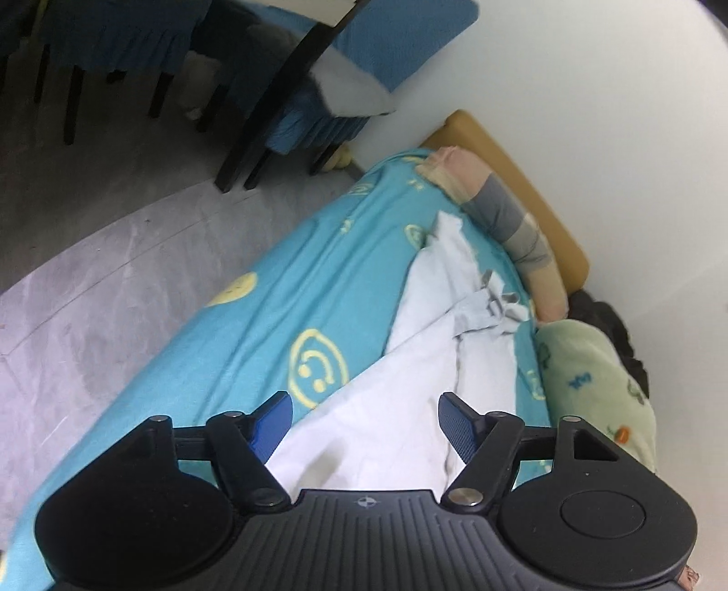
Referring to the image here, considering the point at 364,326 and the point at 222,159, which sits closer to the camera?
the point at 364,326

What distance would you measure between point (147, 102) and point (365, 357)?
1.299 metres

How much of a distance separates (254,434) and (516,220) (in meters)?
0.995

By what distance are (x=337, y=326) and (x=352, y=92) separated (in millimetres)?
792

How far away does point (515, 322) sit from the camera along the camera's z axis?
2.147 ft

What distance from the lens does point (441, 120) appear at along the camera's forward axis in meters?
1.214

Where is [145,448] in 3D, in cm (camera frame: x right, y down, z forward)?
(-6.2, 3.7, 7.5)

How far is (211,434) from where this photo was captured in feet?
0.283

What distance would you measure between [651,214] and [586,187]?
330 millimetres

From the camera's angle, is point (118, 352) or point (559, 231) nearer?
point (118, 352)

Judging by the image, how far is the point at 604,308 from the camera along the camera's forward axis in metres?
1.123

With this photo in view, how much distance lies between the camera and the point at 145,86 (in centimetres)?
89.8

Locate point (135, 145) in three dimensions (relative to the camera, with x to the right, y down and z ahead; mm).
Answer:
(-748, -556, 797)

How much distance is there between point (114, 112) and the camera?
2.540ft

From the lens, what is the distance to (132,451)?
2.78 inches

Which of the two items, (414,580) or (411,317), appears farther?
(411,317)

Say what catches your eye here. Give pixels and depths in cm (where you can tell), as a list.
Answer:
- grey floor (91,281): 58.7 cm
- striped bolster (505,218): 90.2 cm
- white garment (423,363): 43.3 cm
- tan headboard (513,182)
- turquoise smiley-print sheet (281,290): 35.4 cm

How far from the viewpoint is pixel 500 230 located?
917 mm
